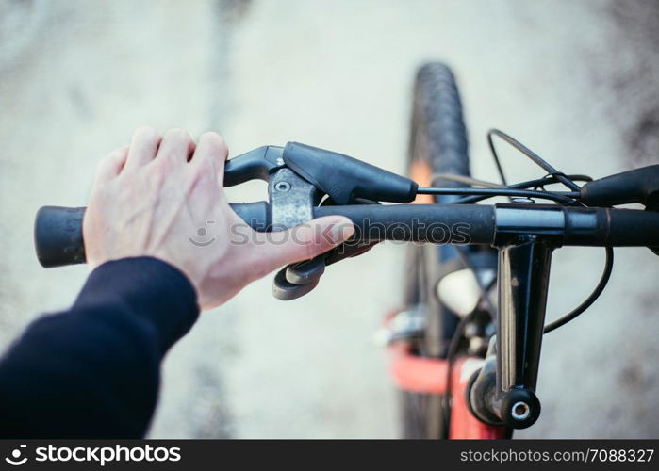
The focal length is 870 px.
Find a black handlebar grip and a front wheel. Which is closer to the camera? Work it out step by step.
Black handlebar grip: at (70, 239), depth ≈ 48.0 cm
Front wheel: at (427, 260), depth ≈ 84.1 cm
Compare the depths: 48.0 < 84.1
Closer to the camera: black handlebar grip
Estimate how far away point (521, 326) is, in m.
0.511
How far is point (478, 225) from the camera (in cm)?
49.4
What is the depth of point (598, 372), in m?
1.107
